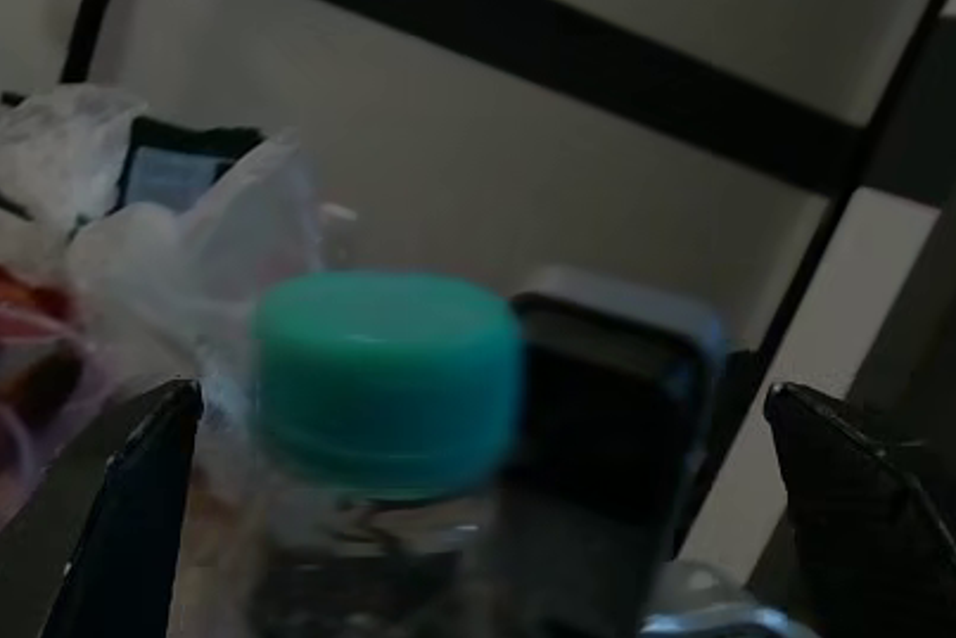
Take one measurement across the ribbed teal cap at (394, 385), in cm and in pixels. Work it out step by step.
Real size ≈ 2.7 cm
Endpoints: (259, 385), (520, 385)
Apparent size = 520 - 259 = 261 px
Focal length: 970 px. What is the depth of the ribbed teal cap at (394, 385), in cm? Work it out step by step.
Depth = focal length * real size / apparent size = 970 * 2.7 / 261 = 10.0 cm
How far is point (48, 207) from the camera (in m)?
0.64
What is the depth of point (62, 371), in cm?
39.8
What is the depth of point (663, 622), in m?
0.30
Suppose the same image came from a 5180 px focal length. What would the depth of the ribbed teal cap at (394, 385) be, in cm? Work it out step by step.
Depth = focal length * real size / apparent size = 5180 * 2.7 / 261 = 53.6 cm
